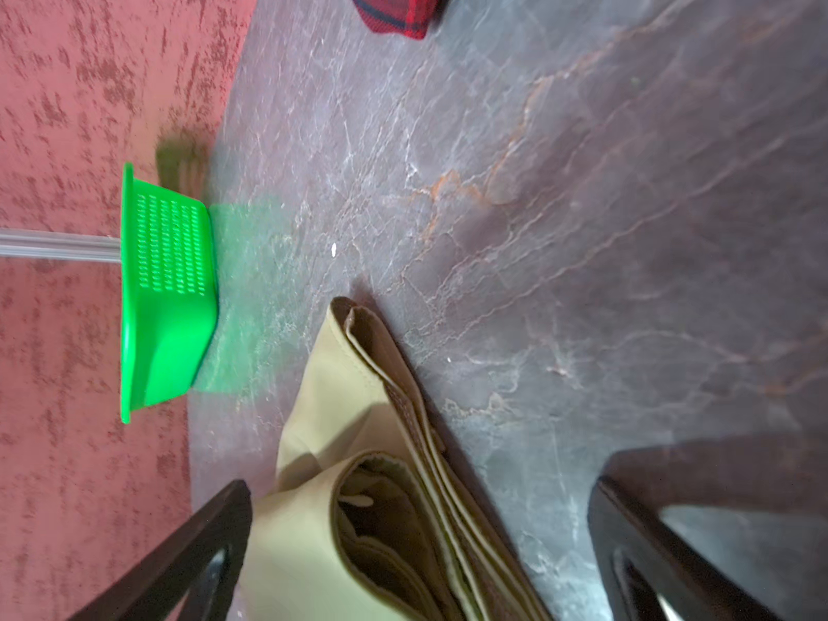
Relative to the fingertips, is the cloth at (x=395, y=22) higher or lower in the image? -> The cloth at (x=395, y=22) is higher in the image.
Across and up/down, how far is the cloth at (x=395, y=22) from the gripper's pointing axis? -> Move 1 cm left and 12 cm up.
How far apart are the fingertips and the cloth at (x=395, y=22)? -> 15 cm from the fingertips.
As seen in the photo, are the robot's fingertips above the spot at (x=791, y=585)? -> Yes.
